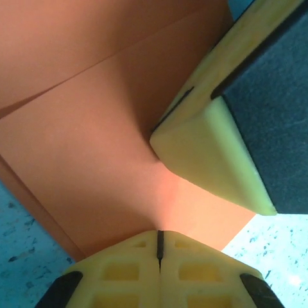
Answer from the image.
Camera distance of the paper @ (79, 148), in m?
0.075 m

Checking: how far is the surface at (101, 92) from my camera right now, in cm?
7.6 cm

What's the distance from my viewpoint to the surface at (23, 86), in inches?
2.6 in

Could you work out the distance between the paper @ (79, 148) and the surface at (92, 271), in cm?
3.4 cm

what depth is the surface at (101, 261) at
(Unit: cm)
6.8 cm

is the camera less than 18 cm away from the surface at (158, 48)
Yes

